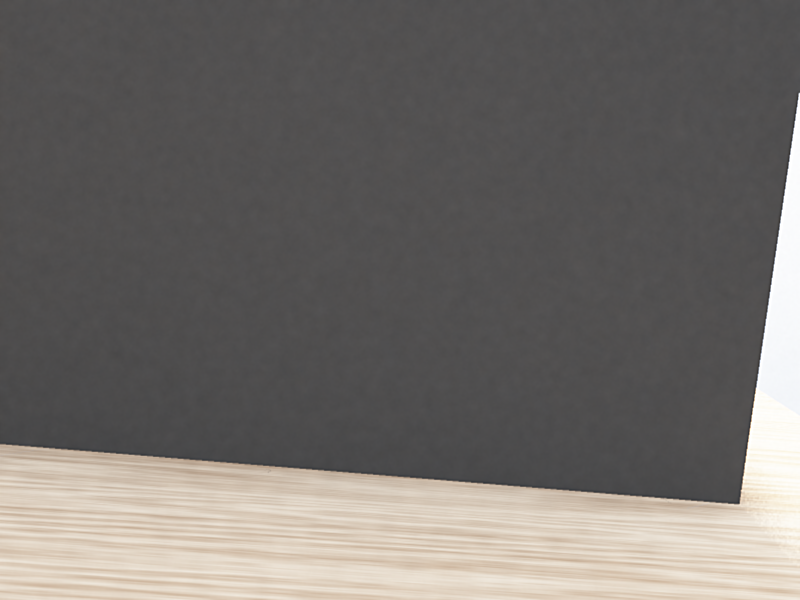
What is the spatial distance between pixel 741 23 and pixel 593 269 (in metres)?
0.08

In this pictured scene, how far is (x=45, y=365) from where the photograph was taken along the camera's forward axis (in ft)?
0.93

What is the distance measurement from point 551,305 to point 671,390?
0.04m

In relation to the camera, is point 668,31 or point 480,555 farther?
point 668,31

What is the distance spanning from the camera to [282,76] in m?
0.27

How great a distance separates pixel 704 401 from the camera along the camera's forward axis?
285 millimetres

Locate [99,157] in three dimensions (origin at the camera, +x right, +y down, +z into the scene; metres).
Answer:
(-0.083, -0.040, 0.274)

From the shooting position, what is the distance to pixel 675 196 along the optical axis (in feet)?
0.91

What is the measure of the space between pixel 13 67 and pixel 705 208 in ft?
0.64

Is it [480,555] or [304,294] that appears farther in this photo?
[304,294]

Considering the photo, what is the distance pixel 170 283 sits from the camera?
0.917ft

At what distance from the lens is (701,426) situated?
11.27 inches

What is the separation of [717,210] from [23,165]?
0.19m

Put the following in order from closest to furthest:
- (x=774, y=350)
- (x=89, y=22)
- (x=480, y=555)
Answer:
1. (x=480, y=555)
2. (x=89, y=22)
3. (x=774, y=350)

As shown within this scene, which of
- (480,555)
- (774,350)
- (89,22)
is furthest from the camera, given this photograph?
(774,350)

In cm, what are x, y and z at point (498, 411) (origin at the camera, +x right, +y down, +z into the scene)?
(2.8, 3.2, 28.6)

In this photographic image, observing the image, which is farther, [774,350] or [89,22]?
[774,350]

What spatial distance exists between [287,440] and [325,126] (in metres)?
0.09

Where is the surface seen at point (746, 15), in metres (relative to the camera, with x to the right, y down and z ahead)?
(0.094, -0.077, 0.268)

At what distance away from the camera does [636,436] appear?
0.29m

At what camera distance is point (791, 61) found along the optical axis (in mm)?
270

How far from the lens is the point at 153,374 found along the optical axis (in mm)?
284

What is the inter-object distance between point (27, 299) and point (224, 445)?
70 mm
